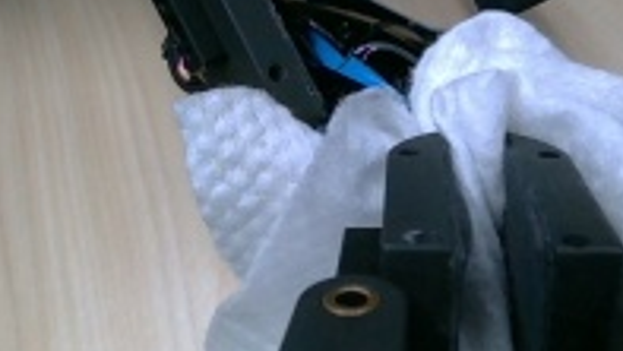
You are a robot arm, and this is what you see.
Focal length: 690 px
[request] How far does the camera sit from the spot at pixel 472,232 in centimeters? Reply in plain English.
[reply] The spot at pixel 472,232 sits 9.3 cm from the camera.
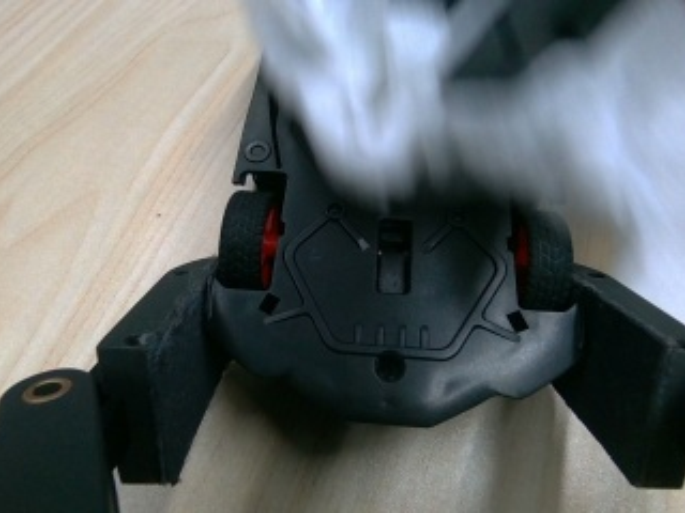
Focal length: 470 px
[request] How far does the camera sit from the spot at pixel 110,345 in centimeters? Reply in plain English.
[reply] The spot at pixel 110,345 sits 6.1 cm from the camera.
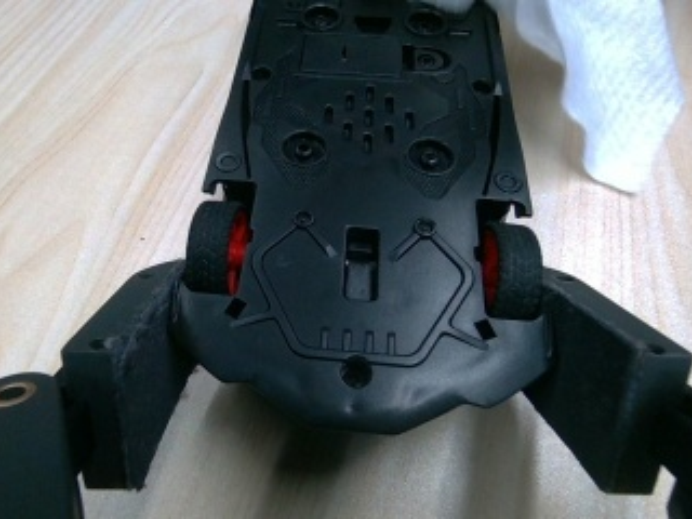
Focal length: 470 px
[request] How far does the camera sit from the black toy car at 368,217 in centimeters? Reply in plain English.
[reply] The black toy car at 368,217 sits 8.3 cm from the camera.
